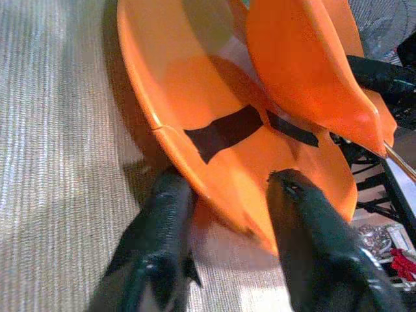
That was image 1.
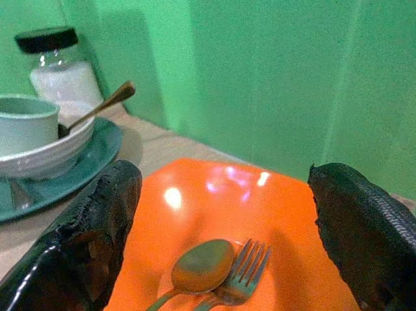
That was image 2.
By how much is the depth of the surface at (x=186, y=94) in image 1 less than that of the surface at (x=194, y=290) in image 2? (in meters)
0.047
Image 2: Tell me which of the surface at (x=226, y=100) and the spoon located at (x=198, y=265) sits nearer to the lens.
spoon located at (x=198, y=265)
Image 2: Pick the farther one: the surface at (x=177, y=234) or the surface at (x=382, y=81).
surface at (x=177, y=234)
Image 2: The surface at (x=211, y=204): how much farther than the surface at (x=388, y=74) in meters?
0.057
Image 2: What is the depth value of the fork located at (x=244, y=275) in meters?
0.187
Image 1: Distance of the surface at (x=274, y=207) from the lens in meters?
0.089
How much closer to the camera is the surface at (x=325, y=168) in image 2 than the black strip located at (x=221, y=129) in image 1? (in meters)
0.054
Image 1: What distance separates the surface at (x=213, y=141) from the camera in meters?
0.131
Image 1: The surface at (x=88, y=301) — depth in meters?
0.074
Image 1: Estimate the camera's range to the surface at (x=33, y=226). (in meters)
0.073
